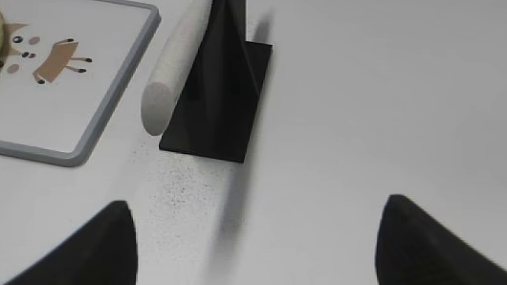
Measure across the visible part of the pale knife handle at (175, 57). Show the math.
True size ~ 2.0 cm
Opposite edges: (161, 52), (192, 64)
Apparent size = sqrt((192 - 161)**2 + (64 - 52)**2) = 33 px
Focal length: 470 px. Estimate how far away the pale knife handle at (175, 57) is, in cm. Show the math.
Depth = focal length * true size / apparent size = 470 * 2.0 / 33 = 28.5 cm
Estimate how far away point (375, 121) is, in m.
0.45
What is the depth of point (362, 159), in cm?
42.3
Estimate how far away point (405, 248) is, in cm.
10.4
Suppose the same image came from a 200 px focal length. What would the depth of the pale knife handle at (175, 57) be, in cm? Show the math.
Depth = focal length * true size / apparent size = 200 * 2.0 / 33 = 12.1 cm
